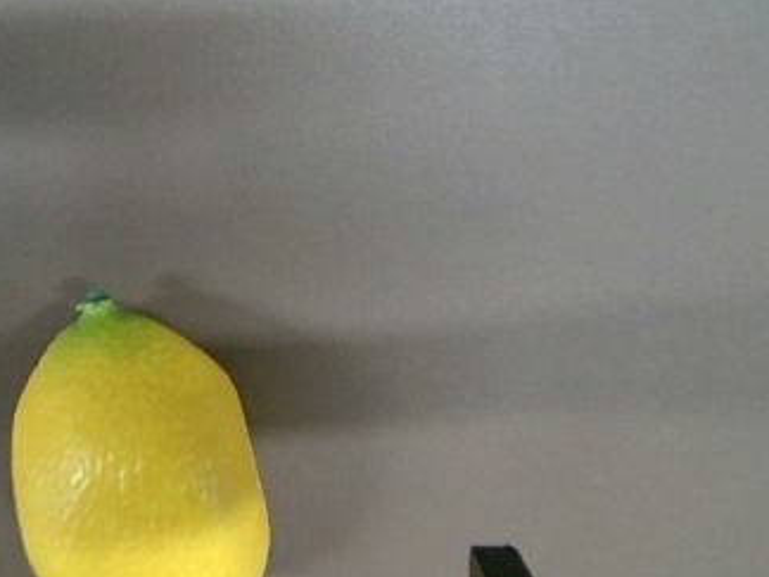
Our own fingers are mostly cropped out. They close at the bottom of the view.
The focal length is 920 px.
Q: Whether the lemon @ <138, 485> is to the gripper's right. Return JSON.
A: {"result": false}
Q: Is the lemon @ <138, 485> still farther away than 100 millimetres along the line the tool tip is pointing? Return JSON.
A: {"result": false}
